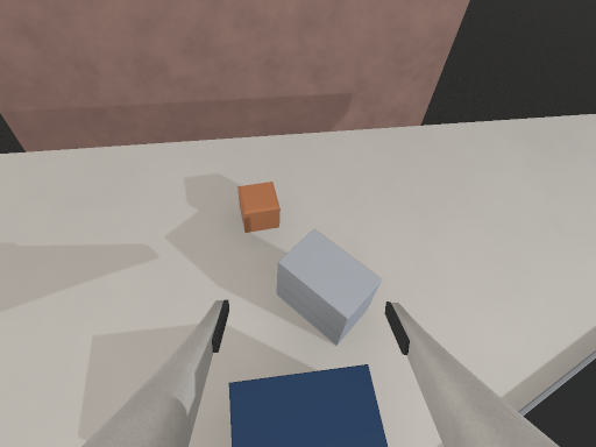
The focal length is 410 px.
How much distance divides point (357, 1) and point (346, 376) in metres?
0.60

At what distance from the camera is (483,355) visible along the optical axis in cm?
23.3

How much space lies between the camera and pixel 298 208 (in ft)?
0.94

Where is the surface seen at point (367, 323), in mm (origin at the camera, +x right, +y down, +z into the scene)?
(41, 59, 240)

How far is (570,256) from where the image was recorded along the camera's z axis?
277mm

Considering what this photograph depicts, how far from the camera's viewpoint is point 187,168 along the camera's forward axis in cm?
30.2

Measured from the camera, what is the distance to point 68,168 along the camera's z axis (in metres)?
0.29

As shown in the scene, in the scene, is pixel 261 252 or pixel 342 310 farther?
pixel 261 252

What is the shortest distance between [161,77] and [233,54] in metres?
0.12

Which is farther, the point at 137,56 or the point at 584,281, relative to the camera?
the point at 137,56

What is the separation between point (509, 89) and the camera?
189.6 cm

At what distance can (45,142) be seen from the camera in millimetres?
735

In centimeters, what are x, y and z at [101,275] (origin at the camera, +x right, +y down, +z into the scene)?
(-11.9, 3.1, 24.8)

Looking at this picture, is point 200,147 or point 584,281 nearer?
point 584,281

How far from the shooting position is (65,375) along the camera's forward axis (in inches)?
8.38

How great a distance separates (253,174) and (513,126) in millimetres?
232

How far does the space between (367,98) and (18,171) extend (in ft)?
2.03

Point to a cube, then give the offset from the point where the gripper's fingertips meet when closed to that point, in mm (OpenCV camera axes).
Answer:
[259, 206], offset (-29, -46, 84)

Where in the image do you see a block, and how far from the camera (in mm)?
(326, 285), 208 mm
